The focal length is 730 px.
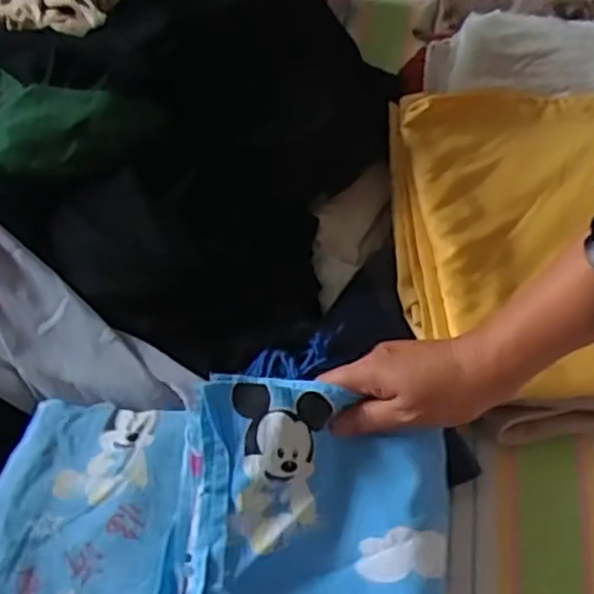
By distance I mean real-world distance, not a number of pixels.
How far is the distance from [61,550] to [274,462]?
0.622 feet

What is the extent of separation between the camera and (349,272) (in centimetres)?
73.4

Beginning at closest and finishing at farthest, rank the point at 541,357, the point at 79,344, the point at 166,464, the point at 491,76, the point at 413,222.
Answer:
the point at 541,357 < the point at 166,464 < the point at 79,344 < the point at 413,222 < the point at 491,76

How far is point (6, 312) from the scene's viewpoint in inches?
24.82

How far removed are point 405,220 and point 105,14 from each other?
1.226 feet

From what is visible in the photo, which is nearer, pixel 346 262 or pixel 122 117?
pixel 122 117

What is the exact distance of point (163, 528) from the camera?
1.757ft

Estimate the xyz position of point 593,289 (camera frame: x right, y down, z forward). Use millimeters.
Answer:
(170, -4, 424)

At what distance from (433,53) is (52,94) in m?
0.48

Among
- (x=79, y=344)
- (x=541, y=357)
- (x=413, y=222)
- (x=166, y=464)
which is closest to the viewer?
(x=541, y=357)

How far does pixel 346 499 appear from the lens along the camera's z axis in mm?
487

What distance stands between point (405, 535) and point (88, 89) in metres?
0.47

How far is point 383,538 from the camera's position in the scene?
0.47 meters

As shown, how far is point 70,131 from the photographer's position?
0.64 meters

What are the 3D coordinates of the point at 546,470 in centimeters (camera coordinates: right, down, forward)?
(22.7, 15.8, 67.0)

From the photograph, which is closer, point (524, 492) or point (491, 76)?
point (524, 492)

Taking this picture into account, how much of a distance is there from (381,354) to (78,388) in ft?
0.93

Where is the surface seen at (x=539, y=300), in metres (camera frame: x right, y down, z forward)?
(0.145, 0.002, 0.441)

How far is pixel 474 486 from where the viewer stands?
628mm

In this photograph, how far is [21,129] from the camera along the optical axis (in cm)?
64.0

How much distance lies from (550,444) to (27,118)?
55.4 centimetres

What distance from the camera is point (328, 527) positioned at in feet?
1.58

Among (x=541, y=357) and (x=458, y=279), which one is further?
(x=458, y=279)
